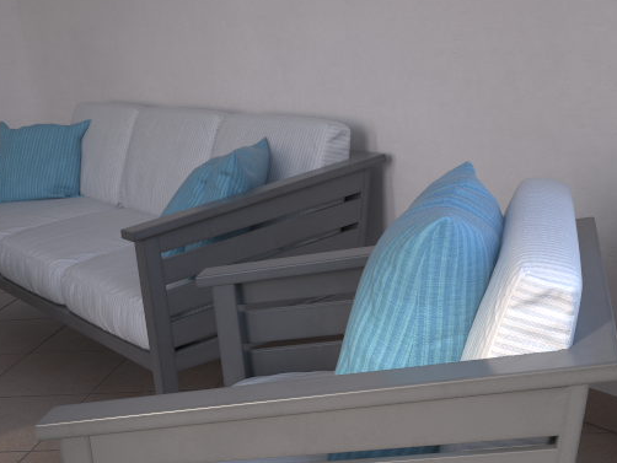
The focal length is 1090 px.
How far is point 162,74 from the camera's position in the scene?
4385mm

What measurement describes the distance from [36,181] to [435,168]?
204 cm

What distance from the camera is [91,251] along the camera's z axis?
3539 millimetres

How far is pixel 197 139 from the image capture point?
3.74 meters

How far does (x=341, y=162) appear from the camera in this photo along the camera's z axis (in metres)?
3.13

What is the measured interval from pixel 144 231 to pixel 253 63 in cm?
116

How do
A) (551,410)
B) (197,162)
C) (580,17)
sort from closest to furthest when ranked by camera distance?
(551,410)
(580,17)
(197,162)

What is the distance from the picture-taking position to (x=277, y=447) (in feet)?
4.92

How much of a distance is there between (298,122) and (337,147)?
17 centimetres

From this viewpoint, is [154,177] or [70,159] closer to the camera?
[154,177]

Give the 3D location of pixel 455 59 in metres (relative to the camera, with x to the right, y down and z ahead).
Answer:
(0.39, -0.46, 2.86)

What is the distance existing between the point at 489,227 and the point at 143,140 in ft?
8.46

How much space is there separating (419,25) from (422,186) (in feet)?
1.52

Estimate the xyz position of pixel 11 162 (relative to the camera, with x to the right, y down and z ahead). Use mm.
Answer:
(-1214, -285, 4511)

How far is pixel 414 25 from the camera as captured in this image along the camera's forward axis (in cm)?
297

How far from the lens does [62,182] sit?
4463mm

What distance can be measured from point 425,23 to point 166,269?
3.13ft

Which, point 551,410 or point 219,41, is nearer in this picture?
point 551,410

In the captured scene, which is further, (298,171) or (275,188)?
(298,171)

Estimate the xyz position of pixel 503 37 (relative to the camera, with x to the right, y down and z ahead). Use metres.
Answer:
(0.49, -0.49, 2.68)

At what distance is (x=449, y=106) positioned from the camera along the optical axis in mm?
2923

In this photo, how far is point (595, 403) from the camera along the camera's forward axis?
271 cm

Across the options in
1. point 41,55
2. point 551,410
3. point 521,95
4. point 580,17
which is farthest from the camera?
point 41,55
